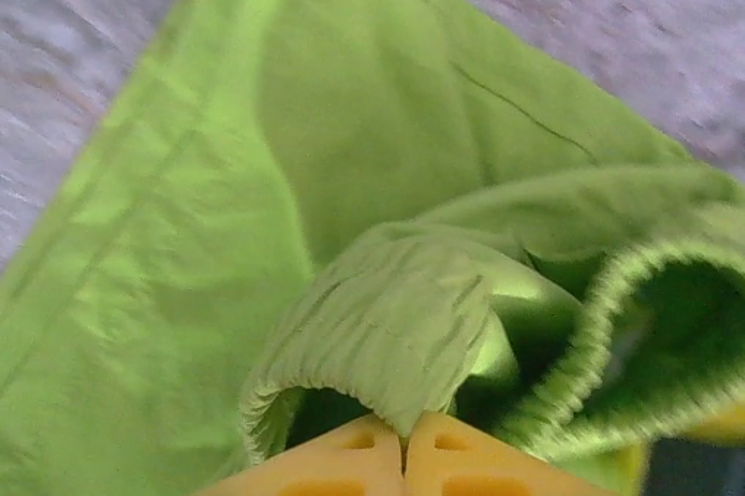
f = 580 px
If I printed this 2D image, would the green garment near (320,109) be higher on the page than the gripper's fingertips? Yes.
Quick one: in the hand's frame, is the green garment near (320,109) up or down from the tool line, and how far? Up 2.2 cm.
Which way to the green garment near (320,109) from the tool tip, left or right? Left.
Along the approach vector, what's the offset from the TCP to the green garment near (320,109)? 13.6 cm.
